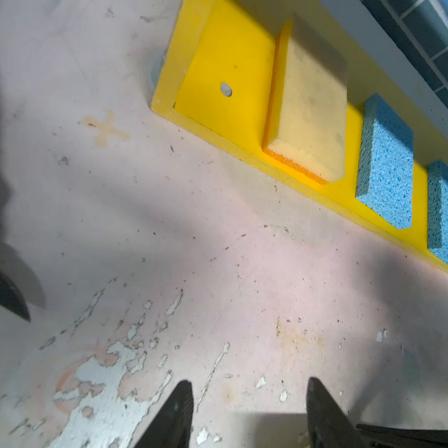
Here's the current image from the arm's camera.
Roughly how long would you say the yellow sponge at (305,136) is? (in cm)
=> Probably 11.6 centimeters.
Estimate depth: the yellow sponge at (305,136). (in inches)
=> 7.4 inches from the camera.
